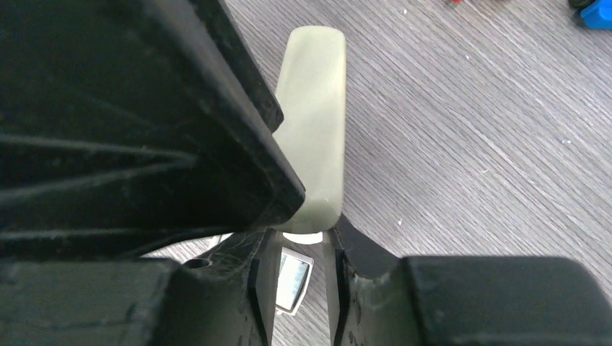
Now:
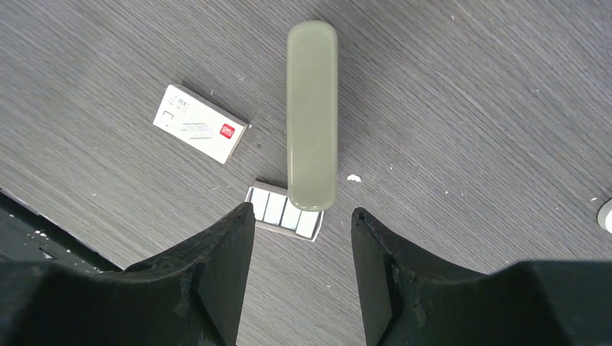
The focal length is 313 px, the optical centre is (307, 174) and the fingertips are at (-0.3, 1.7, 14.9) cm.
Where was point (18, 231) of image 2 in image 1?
out of view
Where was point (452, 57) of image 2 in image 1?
[468, 97]
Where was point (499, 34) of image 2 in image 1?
[519, 78]
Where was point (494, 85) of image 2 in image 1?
[519, 131]
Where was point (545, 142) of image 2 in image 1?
[588, 204]
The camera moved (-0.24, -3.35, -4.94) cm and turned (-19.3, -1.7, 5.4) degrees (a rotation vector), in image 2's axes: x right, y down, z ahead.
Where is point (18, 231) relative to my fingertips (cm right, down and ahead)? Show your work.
Match in image 1: out of view, so can't triangulate
Depth: about 25.5 cm
Right of the camera: about -23.9 cm
Down from the camera: about 4.7 cm
From the fingertips = (right, down, depth) - fingertips = (-23.9, 4.7, 25.5) - (-0.3, 1.7, 14.9) = (-23.6, 3.0, 10.6) cm
Would closing now pinch that exact spot? no
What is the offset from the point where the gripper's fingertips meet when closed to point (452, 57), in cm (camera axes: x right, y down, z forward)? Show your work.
Match in image 1: (468, 97)
Lens distortion: small
Without the rotation = (468, 97) rotated by (19.3, 1.7, -5.4) degrees = (494, -52)
Shift in y = -52 - 57 = -109 px
Pixels from centre = -52 - 174 = -226 px
Depth = (focal length * move down - pixels from centre * move ahead) / shift = (313 * (-3.35) - (-226) * (-4.94)) / (-109) = (-1048.55 - 1116.44) / (-109) = -2164.99 / (-109) = 19.9 cm
Right of the camera = (x - centre x) * depth / focal length = (452 - 307) * 19.9 / 313 = 9.2 cm
Down from the camera = (y - centre y) * depth / focal length = (57 - 174) * 19.9 / 313 = -7.4 cm
From the fingertips = (right, down, depth) - fingertips = (9.2, -7.4, 19.9) - (-0.3, 1.7, 14.9) = (9.5, -9.1, 5.0) cm
Would closing now pinch that exact spot? no
